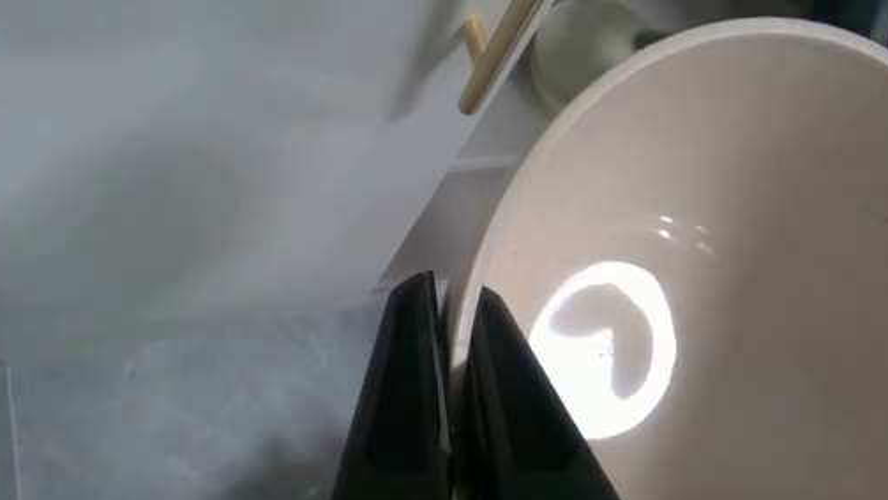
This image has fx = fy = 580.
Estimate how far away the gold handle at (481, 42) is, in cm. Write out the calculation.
Physical span ≈ 2.3 cm
Endpoints: (463, 32), (507, 58)
Span in the image = sqrt((507 - 463)^2 + (58 - 32)^2) = 51 px
Distance = focal length * physical span / span in the image = 580 * 2.3 / 51 = 26.2 cm
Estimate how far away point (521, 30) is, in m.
0.245
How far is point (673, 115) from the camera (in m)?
0.132
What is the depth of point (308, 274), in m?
0.553
